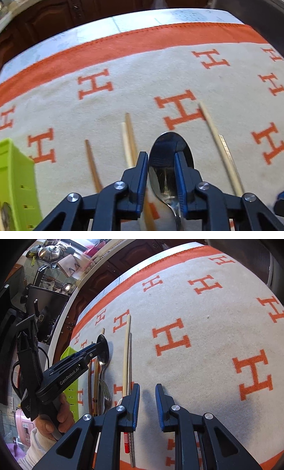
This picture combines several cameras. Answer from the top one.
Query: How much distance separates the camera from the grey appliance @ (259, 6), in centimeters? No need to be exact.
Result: I'd say 39 cm.
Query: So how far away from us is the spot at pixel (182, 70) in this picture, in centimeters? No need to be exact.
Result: 20 cm or so.
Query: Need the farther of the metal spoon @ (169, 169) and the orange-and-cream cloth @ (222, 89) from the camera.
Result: The orange-and-cream cloth lies farther out.
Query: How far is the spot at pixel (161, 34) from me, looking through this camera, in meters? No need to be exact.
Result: The depth is 0.25 m.
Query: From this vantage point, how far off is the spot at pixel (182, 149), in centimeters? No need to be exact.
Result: 12 cm or so.
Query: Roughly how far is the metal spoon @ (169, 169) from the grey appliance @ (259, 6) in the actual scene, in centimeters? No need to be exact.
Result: Around 77 cm, point to point.
